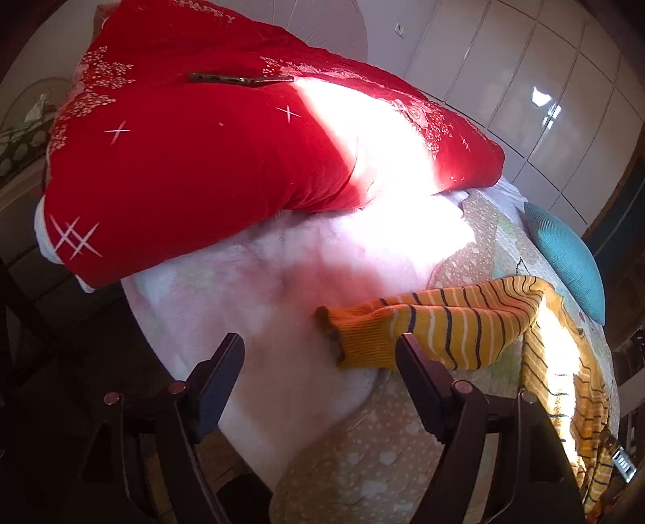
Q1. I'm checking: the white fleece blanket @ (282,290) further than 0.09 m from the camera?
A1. yes

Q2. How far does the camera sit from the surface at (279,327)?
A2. approx. 0.191 m

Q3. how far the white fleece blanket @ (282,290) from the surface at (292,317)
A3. approx. 0.028 m

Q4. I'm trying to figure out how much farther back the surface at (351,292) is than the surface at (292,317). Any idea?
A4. approx. 0.043 m

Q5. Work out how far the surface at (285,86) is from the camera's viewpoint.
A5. approx. 0.216 m

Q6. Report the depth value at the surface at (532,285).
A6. approx. 0.329 m

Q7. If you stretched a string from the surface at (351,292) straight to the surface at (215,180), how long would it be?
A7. approx. 0.161 m

